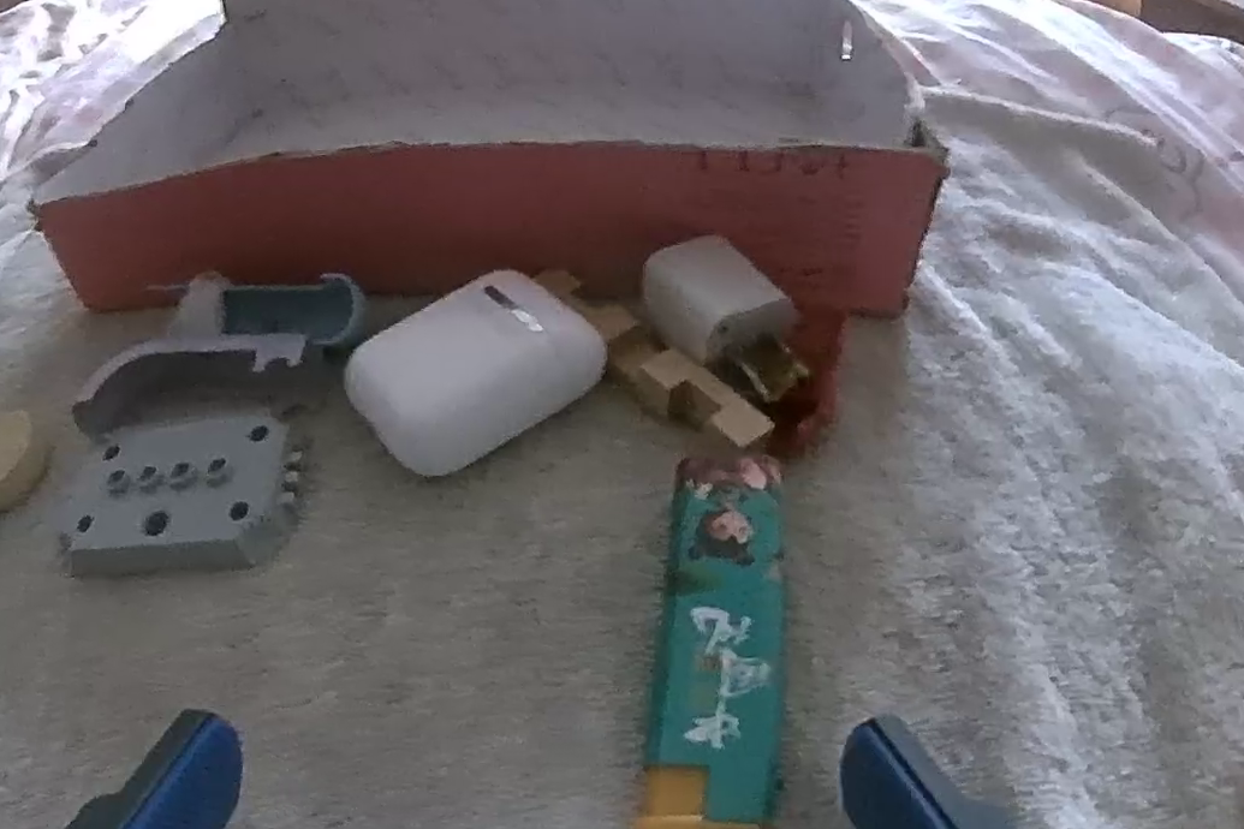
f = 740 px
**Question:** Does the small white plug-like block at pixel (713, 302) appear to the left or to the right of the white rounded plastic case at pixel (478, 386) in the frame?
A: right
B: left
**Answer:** A: right

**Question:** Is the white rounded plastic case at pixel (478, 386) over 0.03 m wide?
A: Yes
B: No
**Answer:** A: Yes

